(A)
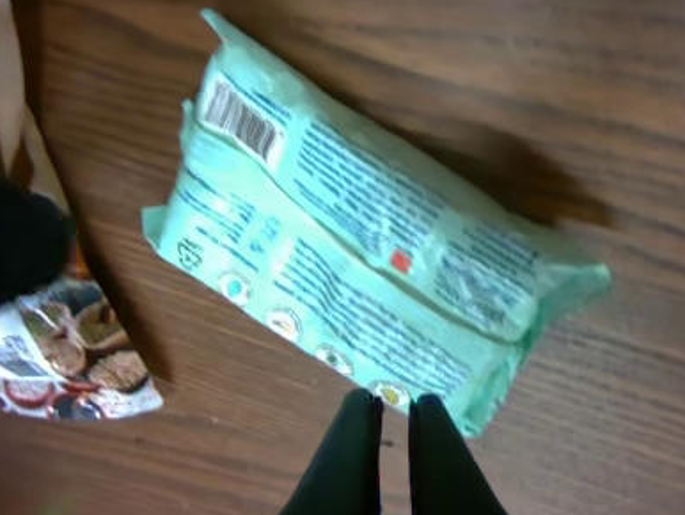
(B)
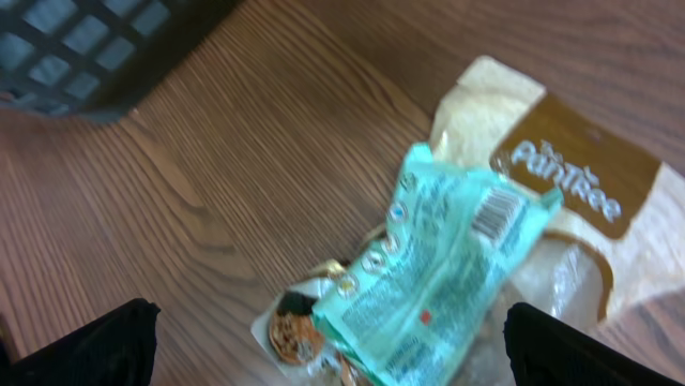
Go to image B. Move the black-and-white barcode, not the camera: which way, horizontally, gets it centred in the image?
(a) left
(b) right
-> (a)
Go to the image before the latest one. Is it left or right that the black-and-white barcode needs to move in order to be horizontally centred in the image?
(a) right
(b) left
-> (a)
